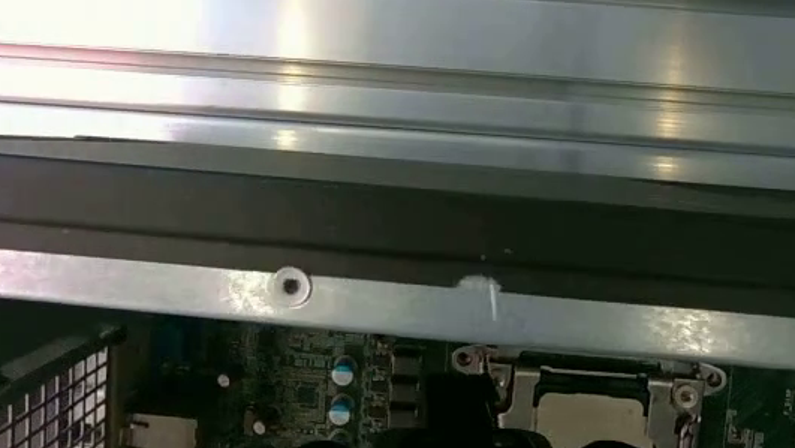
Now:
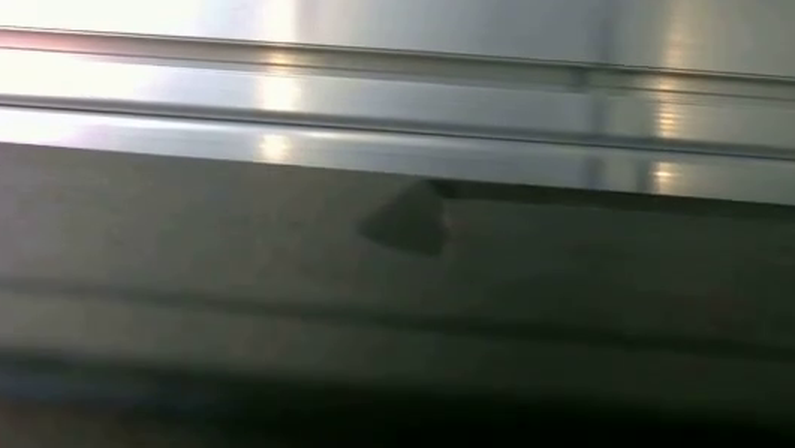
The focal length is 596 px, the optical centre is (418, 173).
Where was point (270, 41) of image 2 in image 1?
[478, 70]
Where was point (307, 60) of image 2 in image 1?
[498, 84]
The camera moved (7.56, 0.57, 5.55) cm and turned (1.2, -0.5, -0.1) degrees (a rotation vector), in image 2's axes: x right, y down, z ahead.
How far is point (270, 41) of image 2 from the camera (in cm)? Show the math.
In image 1: (478, 70)
Lens distortion: small
With the camera's turn undone = (478, 70) rotated by (-1.2, 0.5, 0.1) degrees = (483, 83)
Disparity in x = 483 - 270 = 213 px
Pixels from centre = 483 - 418 = 65 px
Depth = (focal length * move right - pixels from centre * move ahead) / disparity = (596 * 7.56 - 65 * 5.55) / 213 = (4505.76 - 360.75) / 213 = 4145.01 / 213 = 19.5 cm
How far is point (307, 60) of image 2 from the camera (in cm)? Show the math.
In image 1: (498, 84)
Lens distortion: small
With the camera's turn undone = (498, 84) rotated by (-1.2, 0.5, 0.1) degrees = (503, 97)
Disparity in x = 503 - 307 = 196 px
Pixels from centre = 503 - 418 = 85 px
Depth = (focal length * move right - pixels from centre * move ahead) / disparity = (596 * 7.56 - 85 * 5.55) / 196 = (4505.76 - 471.75) / 196 = 4034.01 / 196 = 20.6 cm
